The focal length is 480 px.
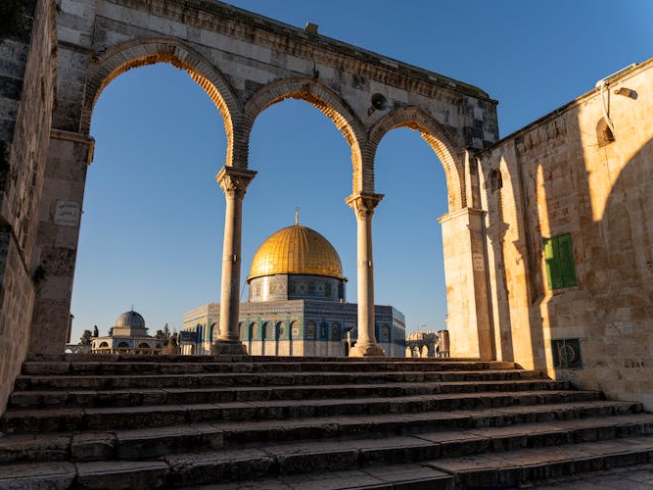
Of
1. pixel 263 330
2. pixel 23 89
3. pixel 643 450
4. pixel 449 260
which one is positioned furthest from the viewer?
pixel 263 330

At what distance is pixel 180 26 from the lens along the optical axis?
33.6 ft

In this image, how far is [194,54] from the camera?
402 inches

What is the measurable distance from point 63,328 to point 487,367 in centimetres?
764

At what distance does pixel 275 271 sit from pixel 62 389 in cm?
3009

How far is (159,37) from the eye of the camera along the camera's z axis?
9.94m

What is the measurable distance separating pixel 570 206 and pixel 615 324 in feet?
7.74

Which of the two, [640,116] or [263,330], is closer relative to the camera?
[640,116]

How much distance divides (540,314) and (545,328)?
1.00 feet

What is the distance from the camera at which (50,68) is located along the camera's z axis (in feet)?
19.0

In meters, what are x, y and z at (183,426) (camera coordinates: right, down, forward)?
(-1.34, 1.70, 4.45)

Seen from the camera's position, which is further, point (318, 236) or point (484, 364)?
point (318, 236)

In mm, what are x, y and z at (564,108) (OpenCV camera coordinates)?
(4716, -2708, 9574)

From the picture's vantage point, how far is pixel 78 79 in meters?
8.51

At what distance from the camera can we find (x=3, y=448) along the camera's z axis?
11.3 feet

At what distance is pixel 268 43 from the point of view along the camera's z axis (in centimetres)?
1115

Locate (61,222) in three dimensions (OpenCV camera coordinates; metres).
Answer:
(-4.41, -0.36, 7.84)

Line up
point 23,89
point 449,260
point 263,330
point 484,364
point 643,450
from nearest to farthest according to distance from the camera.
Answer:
point 23,89, point 643,450, point 484,364, point 449,260, point 263,330

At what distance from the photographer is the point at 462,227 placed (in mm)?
11558

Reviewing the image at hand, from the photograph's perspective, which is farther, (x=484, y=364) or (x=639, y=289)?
(x=484, y=364)

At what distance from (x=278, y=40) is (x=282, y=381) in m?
8.23

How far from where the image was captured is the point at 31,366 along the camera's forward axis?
5585mm

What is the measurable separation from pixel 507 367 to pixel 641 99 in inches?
214
